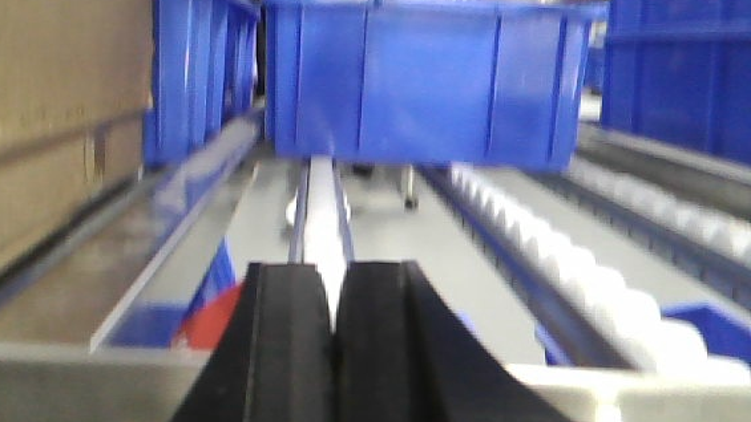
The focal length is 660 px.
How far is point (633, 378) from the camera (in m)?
0.20
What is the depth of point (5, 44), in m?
0.30
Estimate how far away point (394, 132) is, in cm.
69.5
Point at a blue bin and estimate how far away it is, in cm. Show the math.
Position in the image: (395, 80)
Edges: (268, 71), (579, 91)
Size in pixels = sqrt((579 - 268)**2 + (91 - 71)**2) = 312 px
Real size ~ 32.2 cm
Distance from the camera = focal length * real size / size in pixels = 660 * 32.2 / 312 = 68.1 cm
